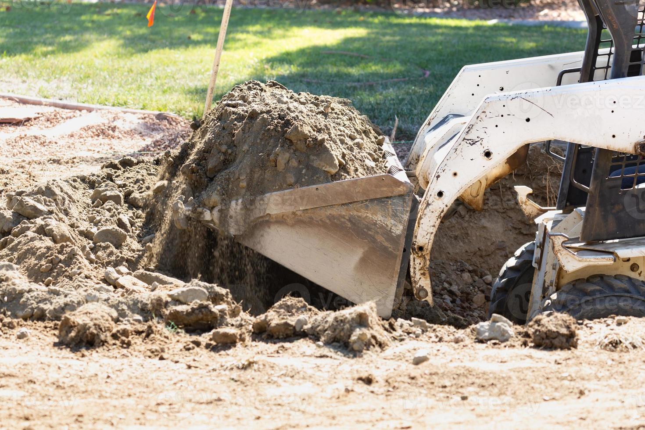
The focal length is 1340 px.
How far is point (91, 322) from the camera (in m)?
6.48
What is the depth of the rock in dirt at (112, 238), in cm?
893.7
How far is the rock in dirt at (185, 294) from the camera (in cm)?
709.4
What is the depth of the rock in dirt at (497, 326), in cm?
666.8
